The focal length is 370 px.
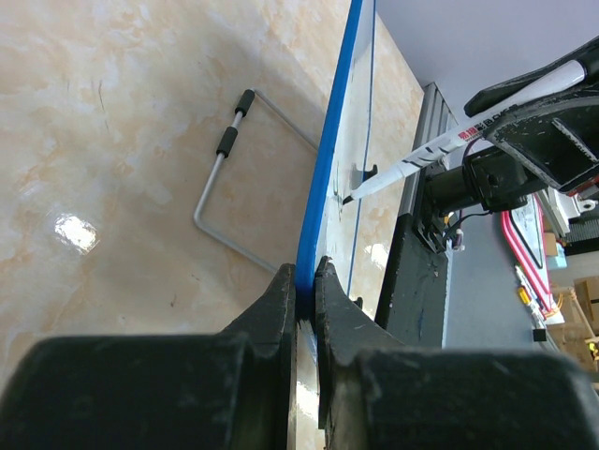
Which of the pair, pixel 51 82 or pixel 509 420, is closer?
pixel 509 420

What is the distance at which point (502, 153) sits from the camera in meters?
0.459

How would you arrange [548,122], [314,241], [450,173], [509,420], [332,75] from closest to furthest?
[509,420] → [314,241] → [548,122] → [332,75] → [450,173]

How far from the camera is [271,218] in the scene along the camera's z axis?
310 mm

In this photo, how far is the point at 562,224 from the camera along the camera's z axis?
1.337 m

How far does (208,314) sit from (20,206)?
121mm

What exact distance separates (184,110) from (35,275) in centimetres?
15.1

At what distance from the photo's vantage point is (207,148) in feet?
0.913

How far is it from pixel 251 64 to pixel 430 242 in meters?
0.335

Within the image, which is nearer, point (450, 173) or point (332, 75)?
point (332, 75)

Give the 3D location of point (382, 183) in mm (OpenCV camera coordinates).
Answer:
(42, -23, 198)

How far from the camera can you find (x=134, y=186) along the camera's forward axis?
0.748ft

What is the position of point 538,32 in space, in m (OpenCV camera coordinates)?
(0.403, -0.332, 0.621)

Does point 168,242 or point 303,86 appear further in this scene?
point 303,86

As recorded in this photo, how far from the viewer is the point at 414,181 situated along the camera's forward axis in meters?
0.533

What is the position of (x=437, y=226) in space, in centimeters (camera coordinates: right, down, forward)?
(19.9, 0.1, 54.5)

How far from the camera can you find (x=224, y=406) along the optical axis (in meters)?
0.030

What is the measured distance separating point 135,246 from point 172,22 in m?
0.183

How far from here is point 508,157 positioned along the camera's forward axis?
45.6cm

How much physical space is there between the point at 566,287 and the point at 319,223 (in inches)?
147.83

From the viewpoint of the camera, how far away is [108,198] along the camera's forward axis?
0.703ft

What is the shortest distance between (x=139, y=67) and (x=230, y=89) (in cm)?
8.0

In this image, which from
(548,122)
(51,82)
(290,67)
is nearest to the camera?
(548,122)
